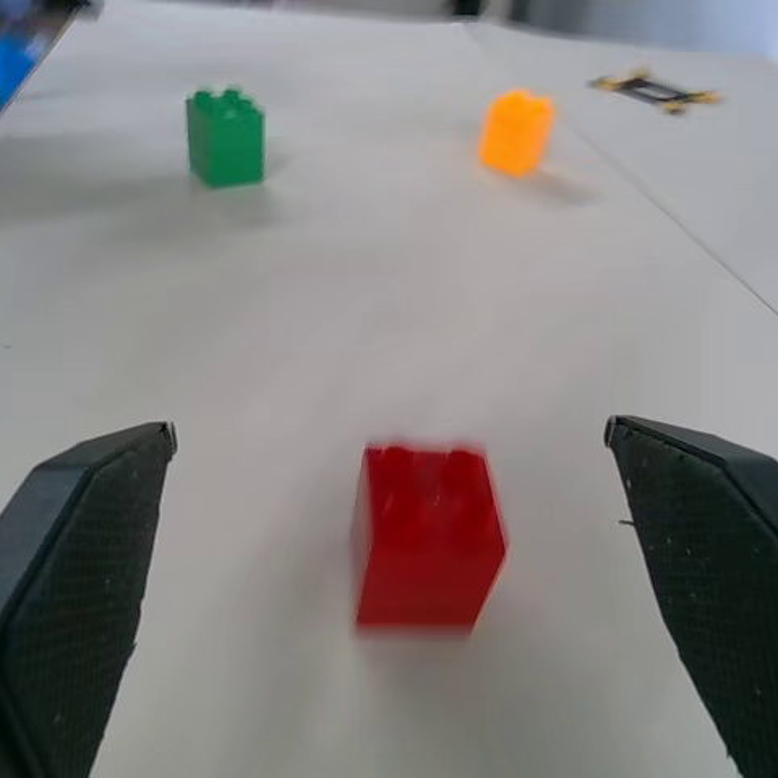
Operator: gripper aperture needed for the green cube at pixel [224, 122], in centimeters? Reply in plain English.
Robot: A gripper closing on the green cube at pixel [224, 122] needs an opening of about 3.9 cm.
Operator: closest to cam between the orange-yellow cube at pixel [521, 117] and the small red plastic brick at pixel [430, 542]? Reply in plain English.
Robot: Checking the orange-yellow cube at pixel [521, 117] against the small red plastic brick at pixel [430, 542], the one with less depth is the small red plastic brick.
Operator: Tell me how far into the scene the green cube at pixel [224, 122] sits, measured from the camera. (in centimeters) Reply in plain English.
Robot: Measured from the camera, the green cube at pixel [224, 122] is 31.4 cm away.
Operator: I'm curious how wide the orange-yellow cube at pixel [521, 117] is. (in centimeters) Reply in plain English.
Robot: Edge to edge, the orange-yellow cube at pixel [521, 117] spans 4.0 cm.
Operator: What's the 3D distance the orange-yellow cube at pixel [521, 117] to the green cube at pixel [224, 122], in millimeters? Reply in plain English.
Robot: The distance of the orange-yellow cube at pixel [521, 117] from the green cube at pixel [224, 122] is about 177 mm.
